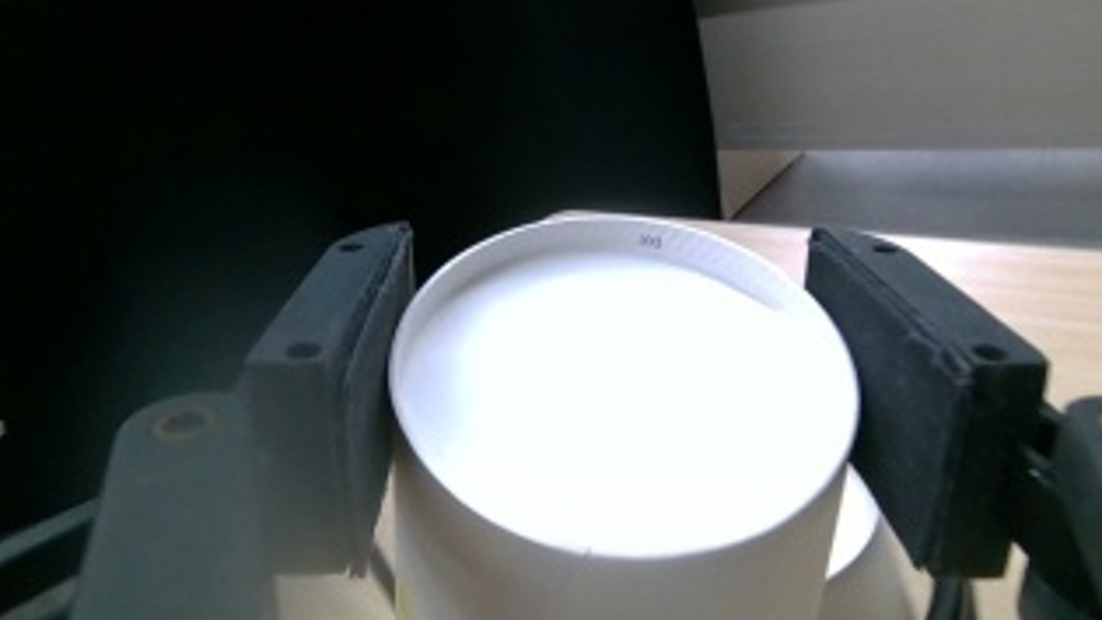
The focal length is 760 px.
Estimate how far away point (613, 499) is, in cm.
7.3
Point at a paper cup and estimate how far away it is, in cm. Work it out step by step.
Position in the image: (627, 380)
Edges: (404, 436), (851, 436)
Span in pixels = 851 - 404 = 447 px
Physical span ≈ 4.6 cm
Depth = focal length · physical span / span in pixels = 760 · 4.6 / 447 = 7.8 cm
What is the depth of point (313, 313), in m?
0.08
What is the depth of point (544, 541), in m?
0.07
